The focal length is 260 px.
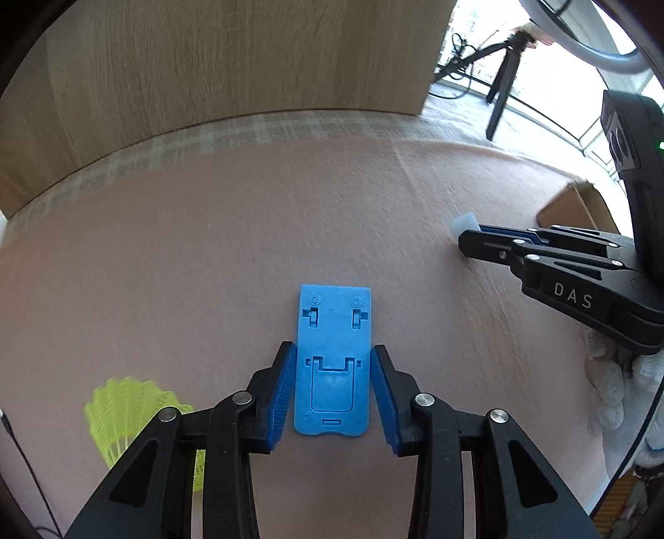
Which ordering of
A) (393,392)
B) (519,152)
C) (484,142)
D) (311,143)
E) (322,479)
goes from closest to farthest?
(393,392) → (322,479) → (311,143) → (484,142) → (519,152)

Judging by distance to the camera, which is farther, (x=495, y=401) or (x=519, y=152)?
(x=519, y=152)

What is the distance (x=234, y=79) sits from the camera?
0.504 feet

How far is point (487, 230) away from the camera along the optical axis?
0.152 metres

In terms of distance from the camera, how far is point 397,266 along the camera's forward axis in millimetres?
157

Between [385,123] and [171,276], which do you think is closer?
[171,276]

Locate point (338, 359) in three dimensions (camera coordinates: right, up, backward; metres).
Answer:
(0.002, -0.036, -0.117)

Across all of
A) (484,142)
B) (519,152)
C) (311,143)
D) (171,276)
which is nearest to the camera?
(171,276)

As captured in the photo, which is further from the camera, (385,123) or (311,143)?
(385,123)

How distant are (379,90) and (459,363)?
254mm

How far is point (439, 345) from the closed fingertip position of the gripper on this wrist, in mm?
66

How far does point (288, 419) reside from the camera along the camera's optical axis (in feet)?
0.374

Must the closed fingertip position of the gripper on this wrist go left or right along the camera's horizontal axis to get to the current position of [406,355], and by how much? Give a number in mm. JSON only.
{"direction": "right", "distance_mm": 42}

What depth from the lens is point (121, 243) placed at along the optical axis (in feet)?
0.422

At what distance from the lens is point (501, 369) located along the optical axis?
0.144 metres

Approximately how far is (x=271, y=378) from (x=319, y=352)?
0.035 metres

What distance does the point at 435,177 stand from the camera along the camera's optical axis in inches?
7.74

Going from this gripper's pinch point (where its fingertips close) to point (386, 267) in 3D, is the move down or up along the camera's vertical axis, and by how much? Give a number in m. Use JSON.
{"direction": "up", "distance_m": 0.044}

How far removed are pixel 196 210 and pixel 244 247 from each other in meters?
0.047

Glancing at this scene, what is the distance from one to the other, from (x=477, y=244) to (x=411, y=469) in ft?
0.486

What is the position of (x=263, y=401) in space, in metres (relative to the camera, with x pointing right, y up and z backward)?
(-0.023, -0.039, -0.074)

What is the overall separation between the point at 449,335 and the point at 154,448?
15.9 centimetres

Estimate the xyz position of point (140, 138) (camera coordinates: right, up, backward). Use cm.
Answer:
(-18.1, 13.5, -15.8)

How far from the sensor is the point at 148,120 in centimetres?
14.9

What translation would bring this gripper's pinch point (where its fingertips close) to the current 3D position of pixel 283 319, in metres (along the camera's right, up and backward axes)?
(-0.026, 0.016, -0.003)

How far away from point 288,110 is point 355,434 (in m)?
0.261

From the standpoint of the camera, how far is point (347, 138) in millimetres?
195
